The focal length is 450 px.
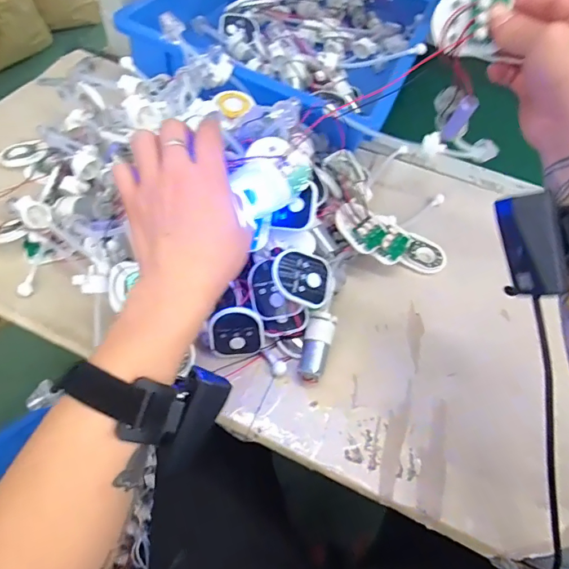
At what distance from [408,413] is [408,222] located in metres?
0.26

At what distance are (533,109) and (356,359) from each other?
262 millimetres

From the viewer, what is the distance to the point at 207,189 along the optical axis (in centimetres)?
30.0

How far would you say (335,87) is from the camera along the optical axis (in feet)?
2.04

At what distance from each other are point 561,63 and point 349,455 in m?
0.34

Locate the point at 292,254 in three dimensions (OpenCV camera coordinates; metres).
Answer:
(0.007, -0.028, 0.414)

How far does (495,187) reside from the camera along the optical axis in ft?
1.99

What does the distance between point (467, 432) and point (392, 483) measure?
0.280ft

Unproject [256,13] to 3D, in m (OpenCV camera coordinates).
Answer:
(-0.047, -0.456, 0.731)

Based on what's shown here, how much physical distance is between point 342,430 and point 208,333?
149mm

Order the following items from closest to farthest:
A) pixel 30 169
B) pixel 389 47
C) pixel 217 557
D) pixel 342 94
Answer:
pixel 217 557
pixel 30 169
pixel 342 94
pixel 389 47

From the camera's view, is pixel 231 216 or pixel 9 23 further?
pixel 9 23

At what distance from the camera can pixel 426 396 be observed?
0.44 meters

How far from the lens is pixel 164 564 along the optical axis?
1.637 ft

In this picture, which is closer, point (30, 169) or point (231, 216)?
point (231, 216)

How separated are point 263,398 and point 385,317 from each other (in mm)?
154

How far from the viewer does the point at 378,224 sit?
492 mm

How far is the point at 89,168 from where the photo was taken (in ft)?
1.58

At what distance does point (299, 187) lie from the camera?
15.87 inches

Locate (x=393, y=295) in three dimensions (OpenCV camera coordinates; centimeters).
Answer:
(12.0, 1.1, 49.9)

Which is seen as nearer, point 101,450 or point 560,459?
point 101,450

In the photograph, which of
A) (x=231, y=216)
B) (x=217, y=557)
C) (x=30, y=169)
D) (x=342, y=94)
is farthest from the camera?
(x=342, y=94)

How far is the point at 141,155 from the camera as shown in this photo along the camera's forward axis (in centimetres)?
31.2
